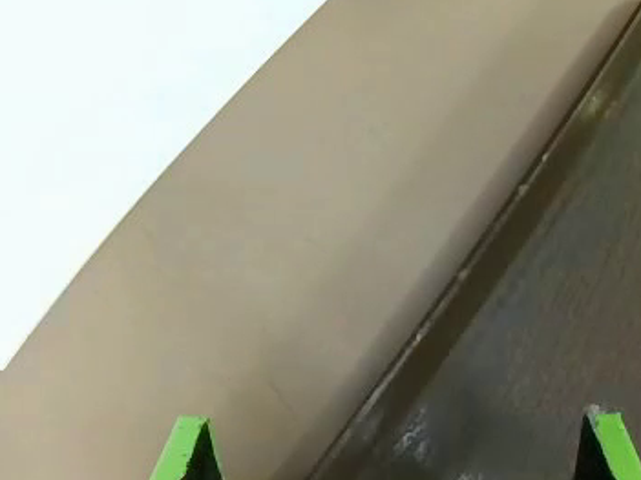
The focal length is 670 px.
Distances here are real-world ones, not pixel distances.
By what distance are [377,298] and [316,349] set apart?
0.02 m

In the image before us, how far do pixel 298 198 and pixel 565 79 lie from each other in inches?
3.91

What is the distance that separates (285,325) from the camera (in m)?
0.20

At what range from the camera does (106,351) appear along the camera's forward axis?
0.20 m

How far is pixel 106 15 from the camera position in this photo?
0.697 ft

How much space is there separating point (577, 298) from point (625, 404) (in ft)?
0.14

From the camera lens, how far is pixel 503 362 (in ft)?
0.68

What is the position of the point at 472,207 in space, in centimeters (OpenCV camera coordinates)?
(4.8, -1.0, 20.6)

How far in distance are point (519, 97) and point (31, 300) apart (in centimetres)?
17.2

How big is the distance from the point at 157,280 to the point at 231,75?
69 mm

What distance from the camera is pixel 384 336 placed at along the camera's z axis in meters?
0.20

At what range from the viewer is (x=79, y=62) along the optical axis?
21.0 centimetres

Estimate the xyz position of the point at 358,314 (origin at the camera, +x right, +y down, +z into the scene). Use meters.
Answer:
(0.011, 0.023, 0.202)

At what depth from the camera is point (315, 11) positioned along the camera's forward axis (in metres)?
0.22

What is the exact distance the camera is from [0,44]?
21.1 centimetres

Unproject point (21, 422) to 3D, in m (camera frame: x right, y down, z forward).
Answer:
(-0.095, 0.057, 0.191)

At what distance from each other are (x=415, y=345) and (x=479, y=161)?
0.06 m

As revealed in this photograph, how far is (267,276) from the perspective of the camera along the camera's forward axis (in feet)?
0.67
